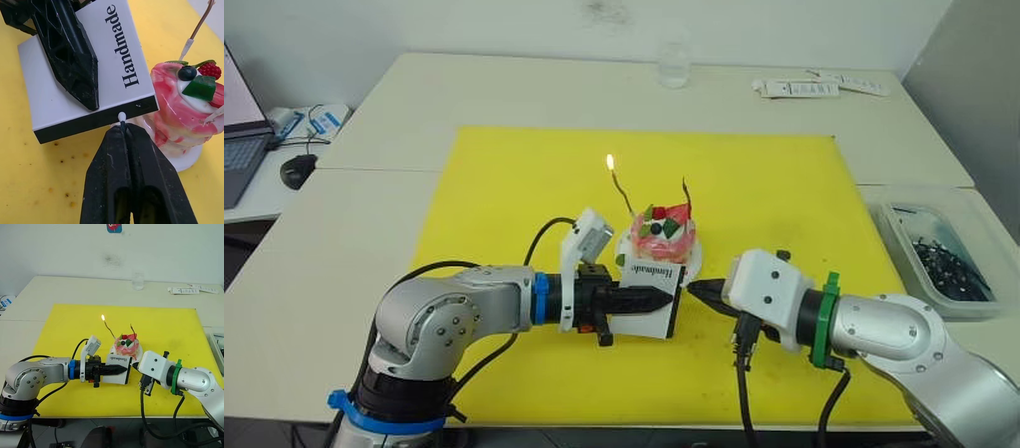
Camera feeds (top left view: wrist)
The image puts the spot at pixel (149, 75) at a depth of 4 inches.
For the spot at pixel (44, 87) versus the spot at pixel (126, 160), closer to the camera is the spot at pixel (126, 160).
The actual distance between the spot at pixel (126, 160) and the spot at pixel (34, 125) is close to 3 inches.
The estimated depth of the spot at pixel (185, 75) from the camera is 6 inches.
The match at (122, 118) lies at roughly 4 inches from the camera.
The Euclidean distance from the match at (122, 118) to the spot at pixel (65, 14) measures 3 inches.
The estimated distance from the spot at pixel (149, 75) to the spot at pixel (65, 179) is 4 inches.
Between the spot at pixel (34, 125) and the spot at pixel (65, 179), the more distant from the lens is the spot at pixel (65, 179).
